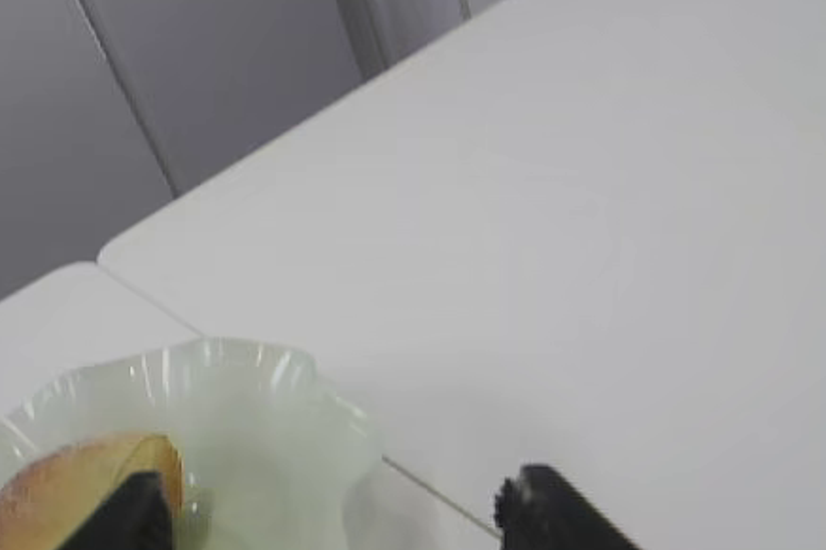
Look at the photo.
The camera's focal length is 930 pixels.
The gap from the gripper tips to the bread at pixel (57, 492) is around 262 millimeters.
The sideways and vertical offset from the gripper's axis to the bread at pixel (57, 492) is 101 millimeters to the left and 141 millimeters down.
